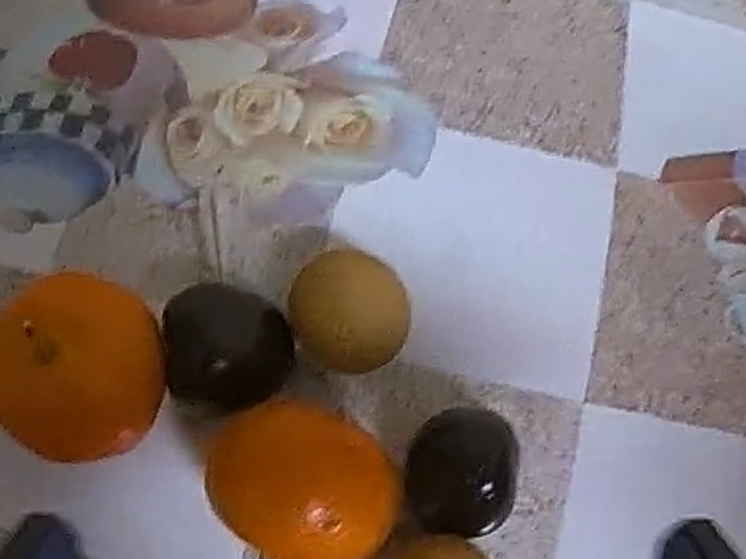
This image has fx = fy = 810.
The dull olive-brown ball-shaped fruit located at (350, 312) or the orange located at (72, 360): which is wider in real life?
a: the orange b: the dull olive-brown ball-shaped fruit
a
What is the camera-frame offset (left/right, up/down, forward/back) of the orange located at (72, 360) relative to the dull olive-brown ball-shaped fruit located at (350, 312)?
a: 53mm left, 9mm down and 16mm back b: 53mm right, 9mm down and 16mm back
a
